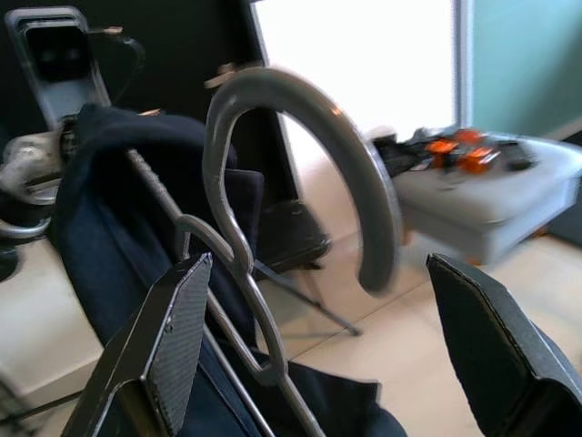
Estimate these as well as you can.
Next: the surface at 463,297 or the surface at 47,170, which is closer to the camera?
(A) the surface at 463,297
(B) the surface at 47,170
(A)
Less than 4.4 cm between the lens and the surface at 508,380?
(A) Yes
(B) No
(B)
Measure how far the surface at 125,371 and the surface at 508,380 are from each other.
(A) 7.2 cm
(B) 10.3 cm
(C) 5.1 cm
(A)
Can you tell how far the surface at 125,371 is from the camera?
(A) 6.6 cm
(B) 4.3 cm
(A)
